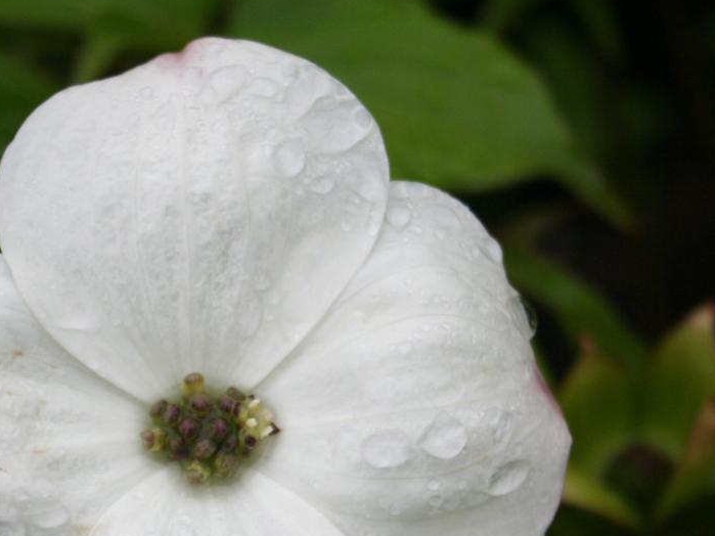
### need width of the flower center
Use inches.
roughly 0.6 in

### Depth to the flower center, please. Use inches.
8.1 in or so.

### Depth estimate for the white petal at <425, 410>, please. Use inches.
Roughly 7.8 in.

